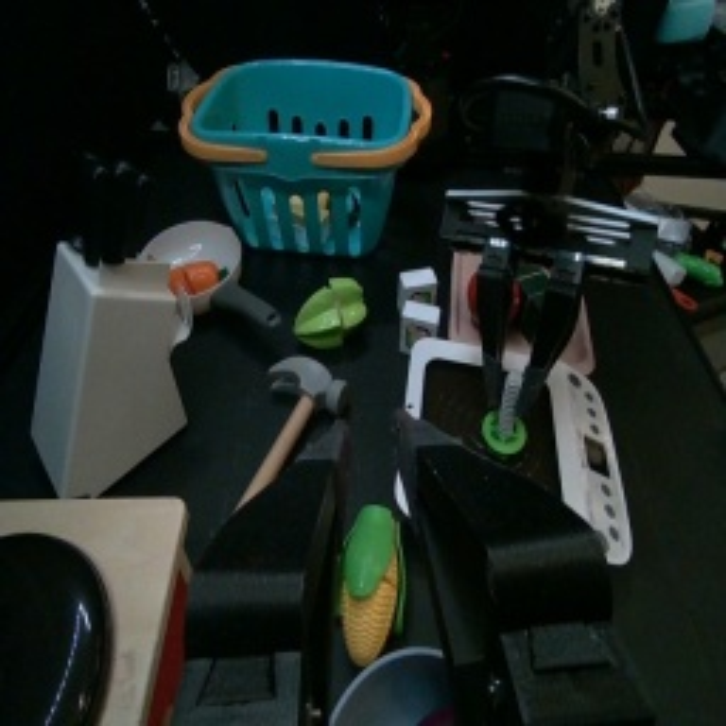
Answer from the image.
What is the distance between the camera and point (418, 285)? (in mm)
Roughly 473 millimetres.

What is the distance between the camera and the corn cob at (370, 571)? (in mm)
Roughly 285 millimetres.

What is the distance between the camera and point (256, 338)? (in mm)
Roughly 472 millimetres.

